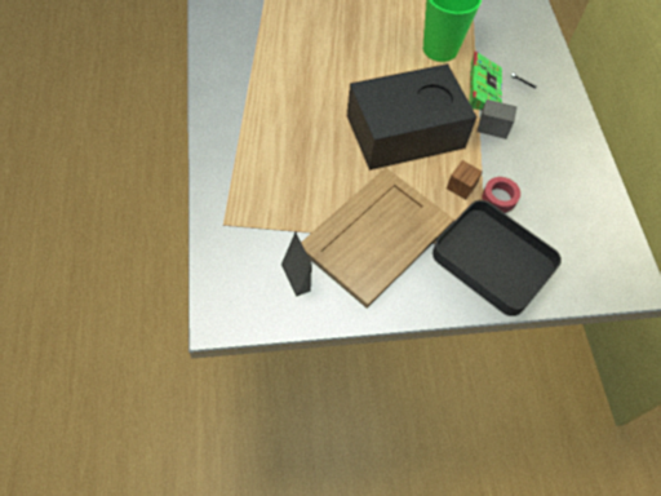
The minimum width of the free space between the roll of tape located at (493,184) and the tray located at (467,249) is 0.8 cm.
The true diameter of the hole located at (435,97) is 5.1 cm.
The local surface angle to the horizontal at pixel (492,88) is 29 degrees.
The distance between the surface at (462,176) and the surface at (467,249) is 10.2 cm.
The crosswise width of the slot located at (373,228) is 5.1 cm.
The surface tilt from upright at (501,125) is 1 degree.
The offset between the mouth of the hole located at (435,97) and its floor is 0.7 cm.
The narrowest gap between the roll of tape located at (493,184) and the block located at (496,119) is 8.4 cm.
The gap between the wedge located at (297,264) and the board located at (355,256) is 1.0 cm.
